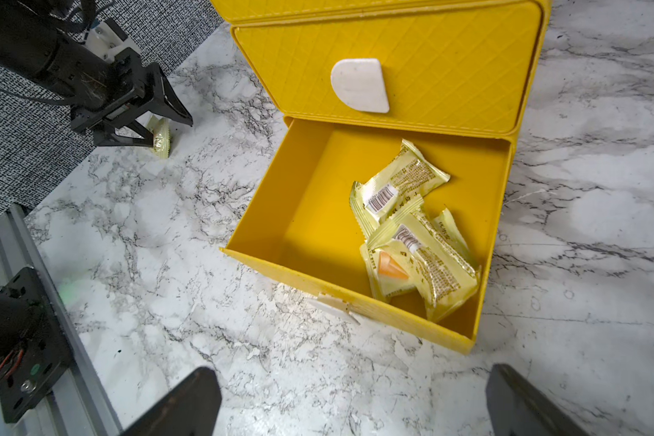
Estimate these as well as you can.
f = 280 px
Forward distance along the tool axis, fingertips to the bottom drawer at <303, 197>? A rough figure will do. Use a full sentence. Only counting the approach direction, the bottom drawer at <303, 197> is forward of the fingertip plane by 22 centimetres.
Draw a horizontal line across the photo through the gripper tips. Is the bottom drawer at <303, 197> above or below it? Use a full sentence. The bottom drawer at <303, 197> appears above the gripper tips in the photo.
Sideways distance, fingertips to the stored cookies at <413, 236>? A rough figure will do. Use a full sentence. The lateral offset of the stored cookies at <413, 236> from the gripper fingertips is 4 centimetres to the right.
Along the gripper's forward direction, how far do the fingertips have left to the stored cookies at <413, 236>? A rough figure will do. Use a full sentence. Measured along the approach axis, the fingertips are short of the stored cookies at <413, 236> by 11 centimetres.
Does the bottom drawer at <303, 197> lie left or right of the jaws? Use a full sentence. The side of the gripper that the bottom drawer at <303, 197> is on is the left.
